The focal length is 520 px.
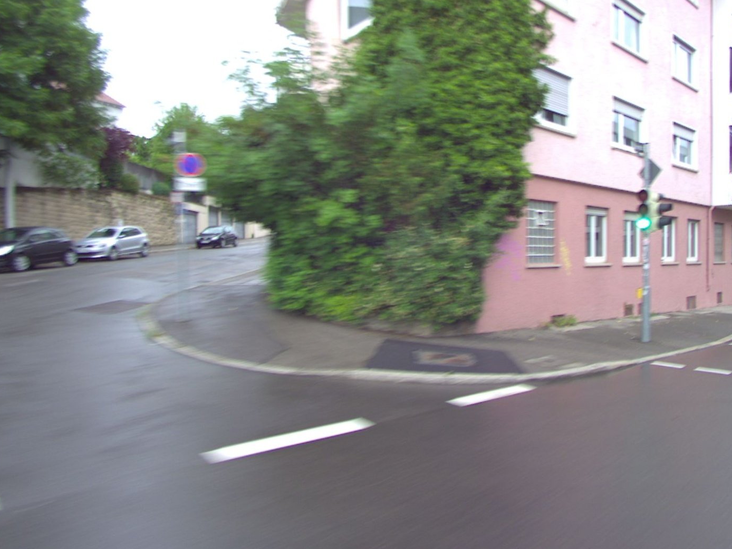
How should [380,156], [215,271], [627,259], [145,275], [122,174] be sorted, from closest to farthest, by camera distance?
[380,156], [627,259], [145,275], [215,271], [122,174]

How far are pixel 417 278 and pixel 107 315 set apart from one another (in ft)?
19.8

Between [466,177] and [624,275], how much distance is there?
6712mm

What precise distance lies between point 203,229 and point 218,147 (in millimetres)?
26612

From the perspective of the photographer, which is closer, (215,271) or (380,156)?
(380,156)

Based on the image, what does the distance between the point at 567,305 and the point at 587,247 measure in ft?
5.46

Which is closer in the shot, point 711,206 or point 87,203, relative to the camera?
point 711,206

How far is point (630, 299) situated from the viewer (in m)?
14.9

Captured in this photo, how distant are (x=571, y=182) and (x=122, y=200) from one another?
90.6ft

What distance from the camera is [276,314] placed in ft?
34.0

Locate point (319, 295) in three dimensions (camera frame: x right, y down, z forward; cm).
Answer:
(-88, 40, 1014)

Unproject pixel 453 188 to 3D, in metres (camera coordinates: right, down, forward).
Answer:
(1.73, -1.63, 10.18)

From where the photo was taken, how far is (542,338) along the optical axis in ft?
33.4

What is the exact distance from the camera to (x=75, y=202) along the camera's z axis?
27.6 m

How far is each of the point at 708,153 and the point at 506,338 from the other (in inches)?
553

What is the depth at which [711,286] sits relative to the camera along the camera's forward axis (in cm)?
1907

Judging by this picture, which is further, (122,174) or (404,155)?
(122,174)

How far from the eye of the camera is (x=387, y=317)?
987 centimetres

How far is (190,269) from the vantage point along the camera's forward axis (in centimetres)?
1850

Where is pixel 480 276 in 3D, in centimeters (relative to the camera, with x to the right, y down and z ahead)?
(224, 4, 1010)

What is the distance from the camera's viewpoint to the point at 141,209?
34.1 meters

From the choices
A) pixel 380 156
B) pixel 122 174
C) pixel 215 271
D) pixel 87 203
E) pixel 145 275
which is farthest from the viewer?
pixel 122 174

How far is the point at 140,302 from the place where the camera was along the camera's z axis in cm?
1192
